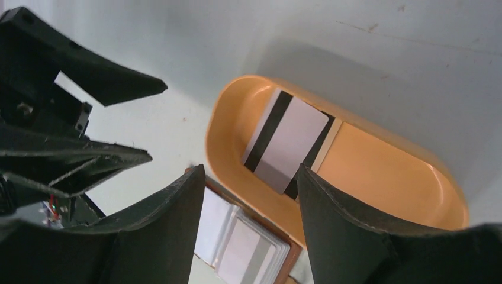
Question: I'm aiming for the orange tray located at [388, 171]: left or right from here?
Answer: Right

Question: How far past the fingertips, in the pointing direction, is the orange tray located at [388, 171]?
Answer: About 1.9 cm

